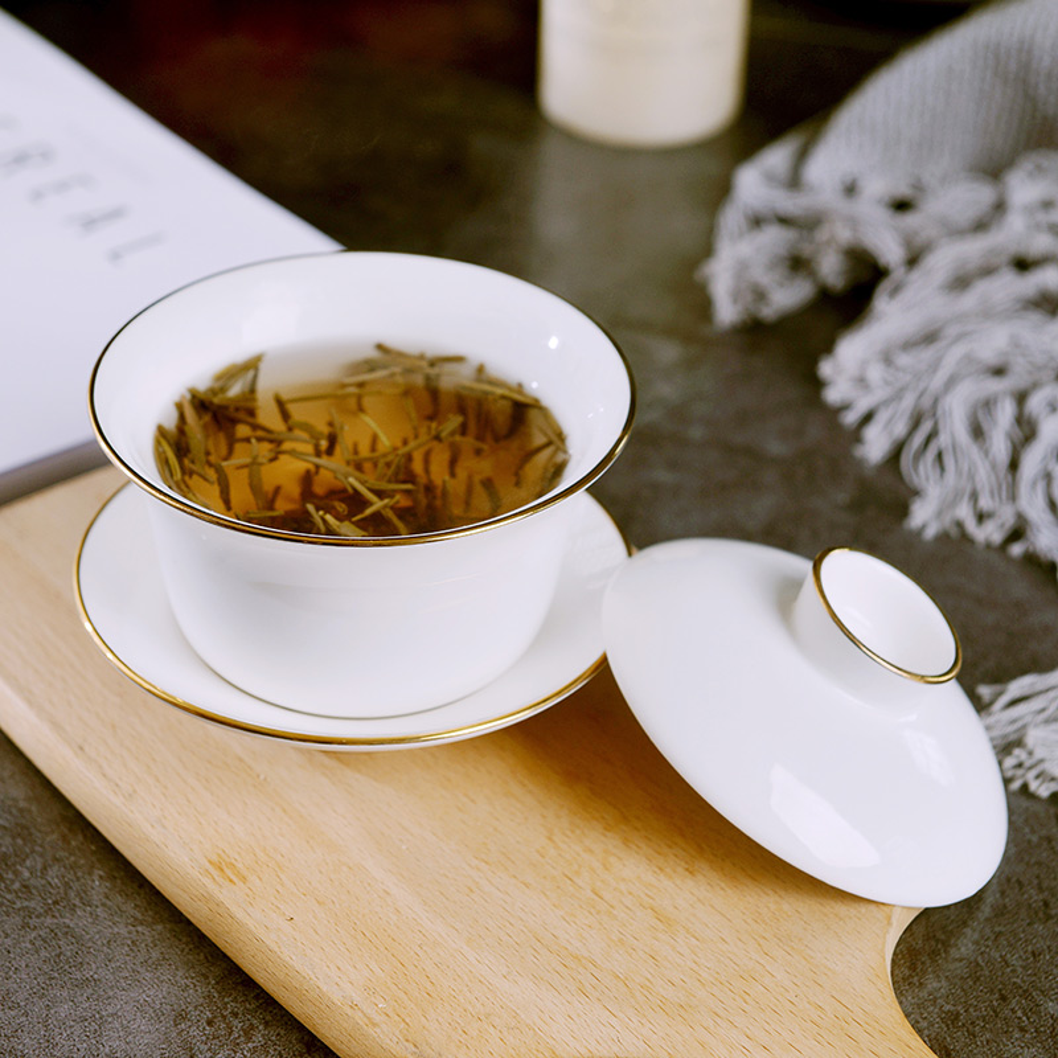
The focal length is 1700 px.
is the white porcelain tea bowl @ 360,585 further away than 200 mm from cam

Yes

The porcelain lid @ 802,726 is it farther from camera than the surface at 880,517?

No

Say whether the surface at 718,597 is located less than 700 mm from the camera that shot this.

Yes

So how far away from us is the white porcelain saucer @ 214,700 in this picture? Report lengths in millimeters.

318 mm

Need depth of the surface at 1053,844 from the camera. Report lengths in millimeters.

343 mm

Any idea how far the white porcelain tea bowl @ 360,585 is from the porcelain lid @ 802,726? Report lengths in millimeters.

82 mm

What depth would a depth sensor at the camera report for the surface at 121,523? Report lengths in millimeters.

357 mm

